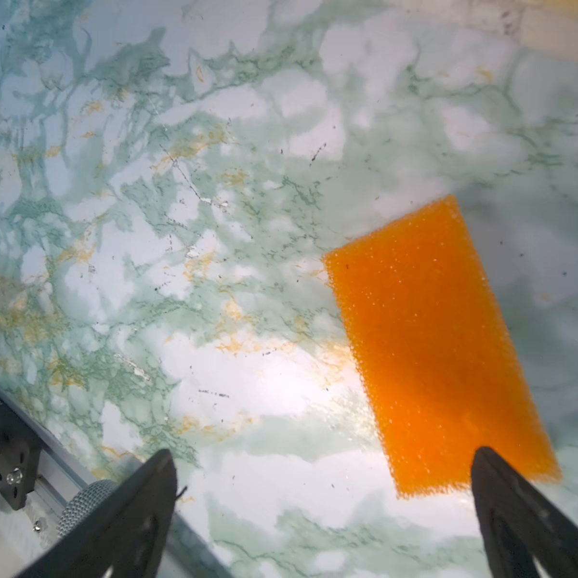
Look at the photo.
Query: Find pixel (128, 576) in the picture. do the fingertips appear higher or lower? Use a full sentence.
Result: In the picture, the fingertips appear higher than pixel (128, 576).
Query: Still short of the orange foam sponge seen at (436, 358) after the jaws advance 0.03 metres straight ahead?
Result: Yes
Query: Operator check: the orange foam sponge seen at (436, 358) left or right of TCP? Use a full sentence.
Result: For alignment with the orange foam sponge seen at (436, 358), the direction of travel is right.
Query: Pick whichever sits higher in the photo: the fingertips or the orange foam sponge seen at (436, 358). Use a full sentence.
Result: In the photo, the orange foam sponge seen at (436, 358) appears higher than the fingertips.
